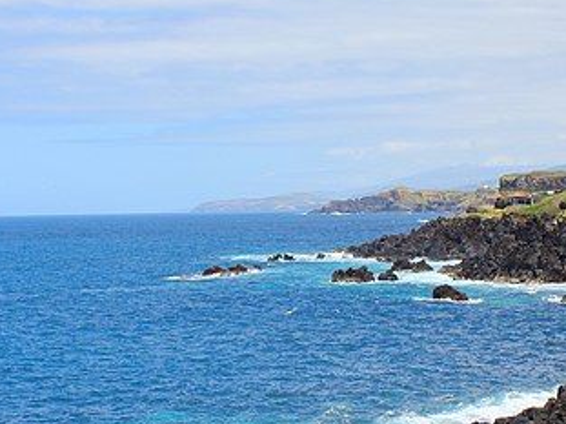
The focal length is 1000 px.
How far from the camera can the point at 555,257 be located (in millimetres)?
73150

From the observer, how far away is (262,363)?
125 feet

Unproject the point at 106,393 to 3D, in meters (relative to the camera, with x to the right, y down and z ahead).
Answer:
(-5.82, 6.00, 32.95)

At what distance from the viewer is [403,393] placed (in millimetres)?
31285

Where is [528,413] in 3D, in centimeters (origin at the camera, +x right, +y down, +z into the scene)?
(572, 472, 2373)

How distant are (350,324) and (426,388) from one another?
17.4 meters

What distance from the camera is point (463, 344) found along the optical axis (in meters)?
41.4

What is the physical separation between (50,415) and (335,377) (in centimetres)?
999

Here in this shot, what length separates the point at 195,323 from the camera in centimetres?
5238

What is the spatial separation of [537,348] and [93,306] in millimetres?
31952

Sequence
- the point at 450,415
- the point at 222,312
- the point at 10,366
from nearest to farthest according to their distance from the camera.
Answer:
the point at 450,415 → the point at 10,366 → the point at 222,312

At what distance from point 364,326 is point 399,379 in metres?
14.6

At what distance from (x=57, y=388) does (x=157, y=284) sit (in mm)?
45066

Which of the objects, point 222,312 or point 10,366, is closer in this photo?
point 10,366

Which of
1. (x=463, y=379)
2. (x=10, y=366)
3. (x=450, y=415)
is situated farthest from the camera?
(x=10, y=366)

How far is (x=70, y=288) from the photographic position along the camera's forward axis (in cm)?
7814

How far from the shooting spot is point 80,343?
46.0m

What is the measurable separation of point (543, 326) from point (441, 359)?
34.0 ft

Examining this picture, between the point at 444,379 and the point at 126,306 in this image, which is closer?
the point at 444,379

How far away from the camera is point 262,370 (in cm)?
3652

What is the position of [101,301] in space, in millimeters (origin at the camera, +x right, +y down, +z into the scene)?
(-12175, 5978, 66738)

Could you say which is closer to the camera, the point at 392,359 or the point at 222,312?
the point at 392,359

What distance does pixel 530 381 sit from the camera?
32709 millimetres
